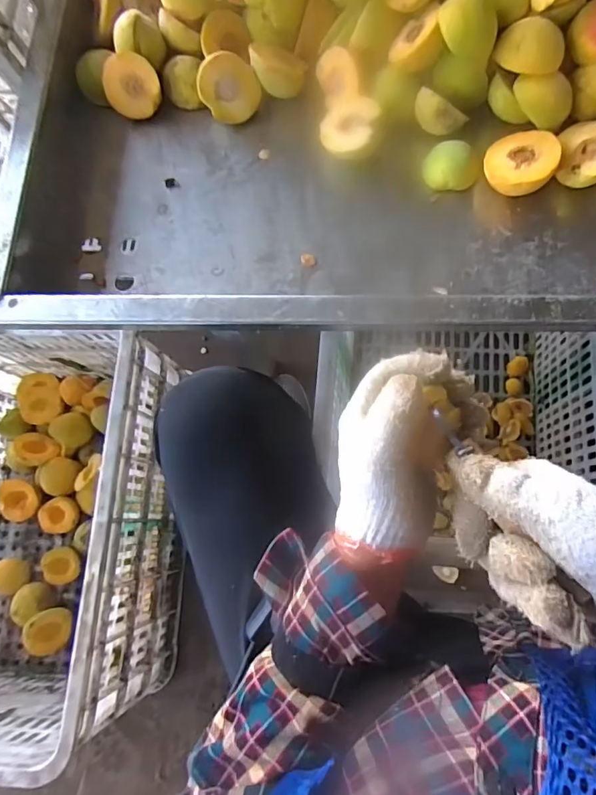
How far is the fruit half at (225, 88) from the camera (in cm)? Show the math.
Endpoints: (229, 51), (229, 125)
Real size ~ 7.7 cm
Apparent size = 125 - 51 = 74 px
Focal length ~ 480 px
Depth = focal length * real size / apparent size = 480 * 7.7 / 74 = 49.9 cm
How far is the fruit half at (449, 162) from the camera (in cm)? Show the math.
Endpoints: (421, 166), (479, 165)
Real size ~ 5.8 cm
Apparent size = sqrt((479 - 421)**2 + (166 - 165)**2) = 58 px
Depth = focal length * real size / apparent size = 480 * 5.8 / 58 = 48.0 cm
